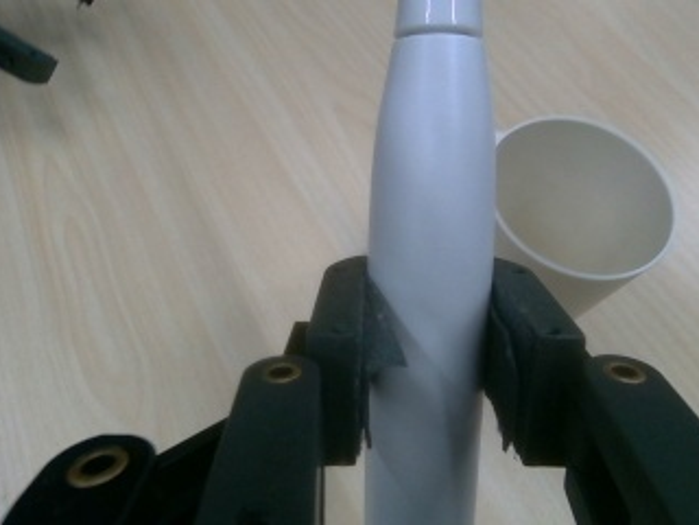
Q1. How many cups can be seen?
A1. One cup

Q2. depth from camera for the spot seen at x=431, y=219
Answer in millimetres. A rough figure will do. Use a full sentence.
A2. In camera coordinates, the spot seen at x=431, y=219 has a depth of 84 millimeters.

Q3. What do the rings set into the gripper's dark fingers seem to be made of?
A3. Brass-coloured metal

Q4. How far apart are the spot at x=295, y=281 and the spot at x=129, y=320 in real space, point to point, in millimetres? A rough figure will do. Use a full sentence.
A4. The spot at x=295, y=281 and the spot at x=129, y=320 are 88 millimeters apart.

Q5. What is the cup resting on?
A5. The cup is resting on a light surface with a wood-grain pattern.

